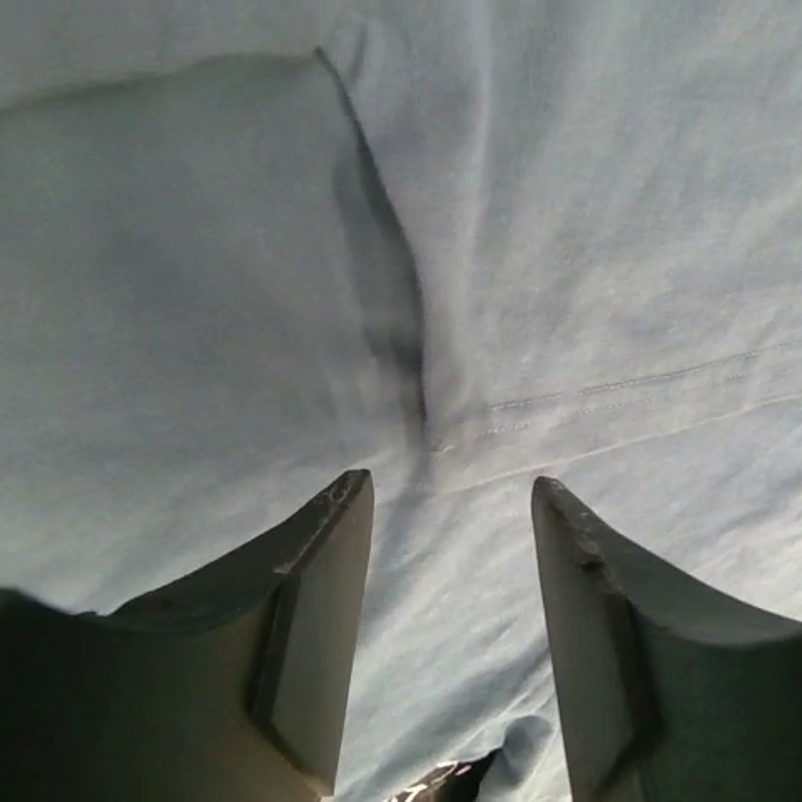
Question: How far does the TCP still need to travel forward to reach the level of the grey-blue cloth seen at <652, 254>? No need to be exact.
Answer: Close to 0.06 m.

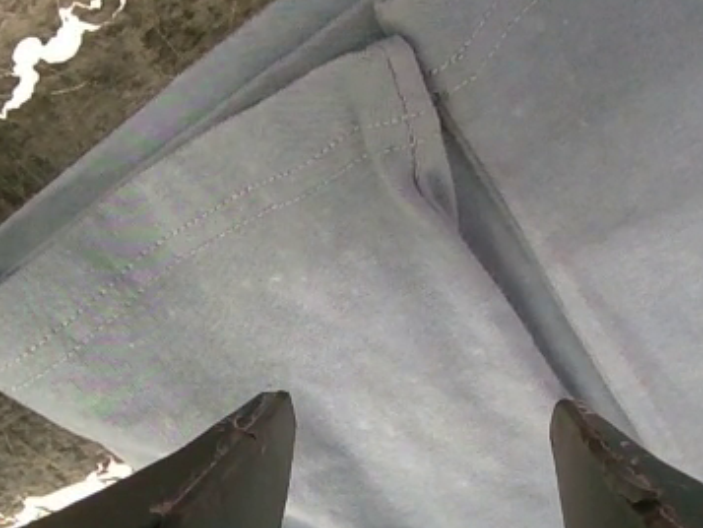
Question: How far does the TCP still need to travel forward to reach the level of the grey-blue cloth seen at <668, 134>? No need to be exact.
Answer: Close to 0.06 m.

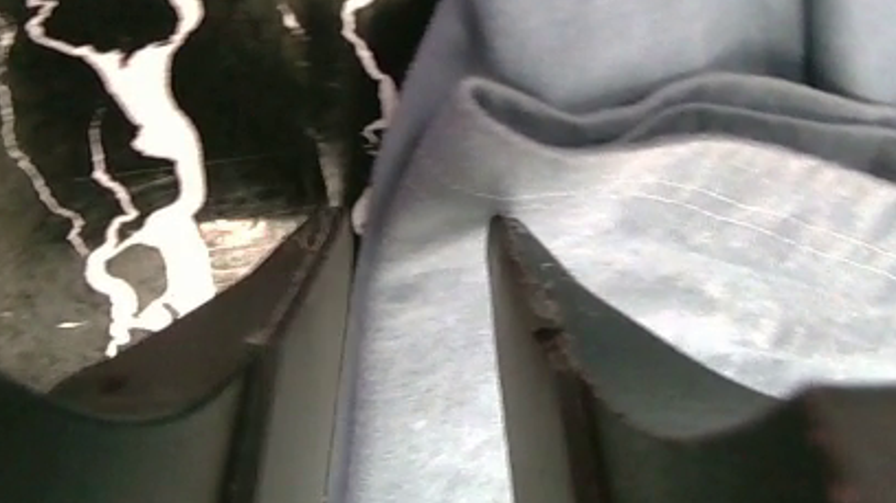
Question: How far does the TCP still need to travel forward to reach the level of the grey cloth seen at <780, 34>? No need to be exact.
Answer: Close to 0.04 m.

